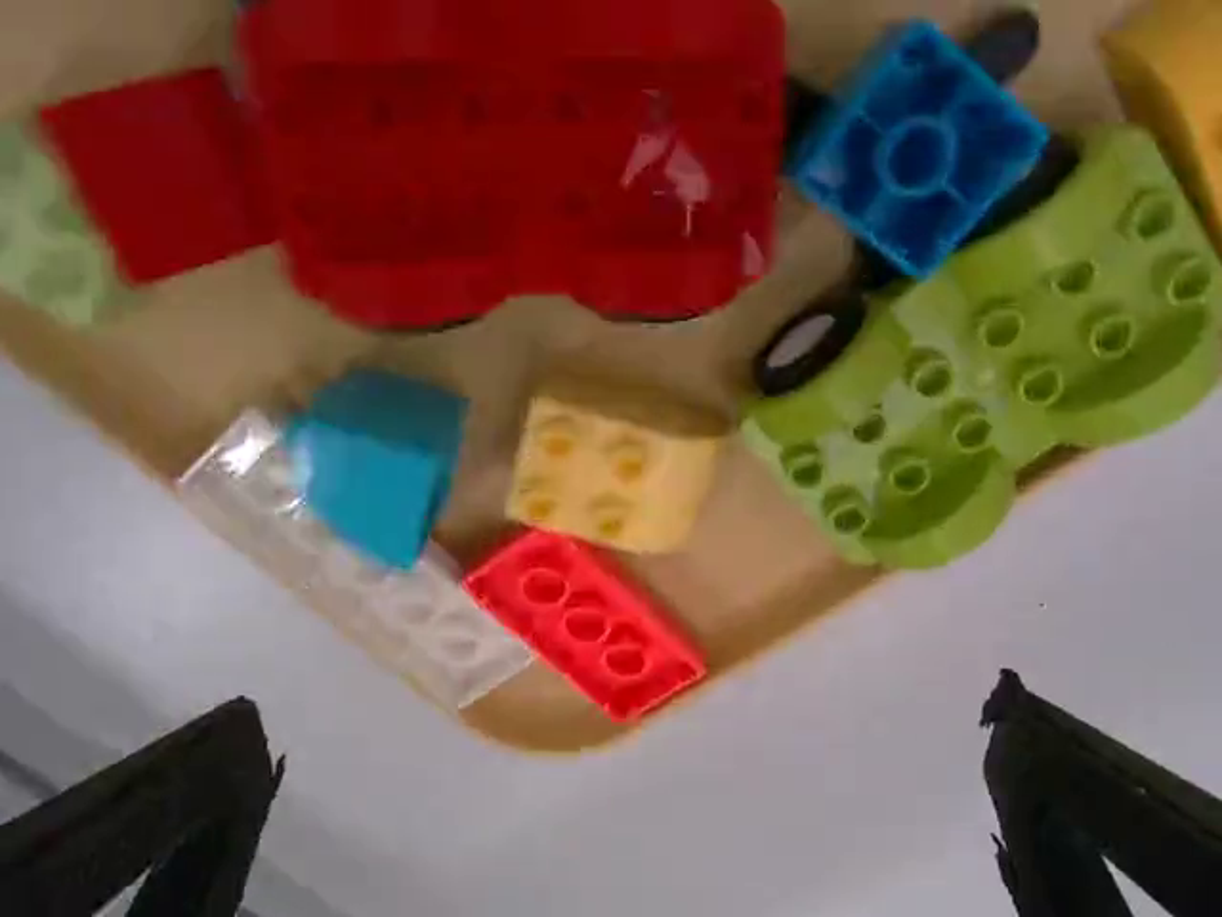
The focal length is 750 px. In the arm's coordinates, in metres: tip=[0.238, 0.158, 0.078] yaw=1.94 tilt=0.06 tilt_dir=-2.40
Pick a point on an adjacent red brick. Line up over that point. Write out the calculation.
Adjacent red brick: at (583, 623)
Spot straight below the gripper: (637, 470)
Gap right in the image ≈ -0.015 m
Gap up in the image ≈ -0.050 m
Image right, in the arm's axes = (cos(yaw), sin(yaw)) = (cos(1.94), sin(1.94)) = (-0.361, 0.933)
Image up, in the arm's axes = (-sin(yaw), cos(yaw)) = (-0.933, -0.361)
Move = gap right · image right + gap up · image up = -0.015 · (-0.361, 0.933) + (-0.050) · (-0.933, -0.361) = (0.052, 0.004) m
New position = tip + move = (0.238, 0.158) + (0.052, 0.004) = (0.290, 0.162) m
Length of the move = √(0.052² + 0.004²) = 0.052 m
Already lined up (within 0.02 m)? 0.052 ≥ 0.02, so no
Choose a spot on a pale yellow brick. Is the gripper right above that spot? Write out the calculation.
Pale yellow brick: at (610, 474)
Spot straight below the gripper: (637, 470)
Gap right in the image ≈ -0.006 m
Gap up in the image ≈ -0.001 m
Image right, in the arm's axes = (cos(yaw), sin(yaw)) = (cos(1.94), sin(1.94)) = (-0.361, 0.933)
Image up, in the arm's axes = (-sin(yaw), cos(yaw)) = (-0.933, -0.361)
Move = gap right · image right + gap up · image up = -0.006 · (-0.361, 0.933) + (-0.001) · (-0.933, -0.361) = (0.003, -0.005) m
New position = tip + move = (0.238, 0.158) + (0.003, -0.005) = (0.241, 0.153) m
Length of the move = √(0.003² + (-0.005)²) = 0.006 m
Lined up (within 0.02 m)? 0.006 < 0.02, so yes
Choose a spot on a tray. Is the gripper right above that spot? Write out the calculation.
Tray: at (755, 572)
Spot straight below the gripper: (637, 470)
Gap right in the image ≈ 0.034 m
Gap up in the image ≈ -0.041 m
Image right, in the arm's axes = (cos(yaw), sin(yaw)) = (cos(1.94), sin(1.94)) = (-0.361, 0.933)
Image up, in the arm's axes = (-sin(yaw), cos(yaw)) = (-0.933, -0.361)
Move = gap right · image right + gap up · image up = 0.034 · (-0.361, 0.933) + (-0.041) · (-0.933, -0.361) = (0.026, 0.047) m
New position = tip + move = (0.238, 0.158) + (0.026, 0.047) = (0.264, 0.205) m
Length of the move = √(0.026² + 0.047²) = 0.054 m
Lined up (within 0.02 m)? 0.054 ≥ 0.02, so no
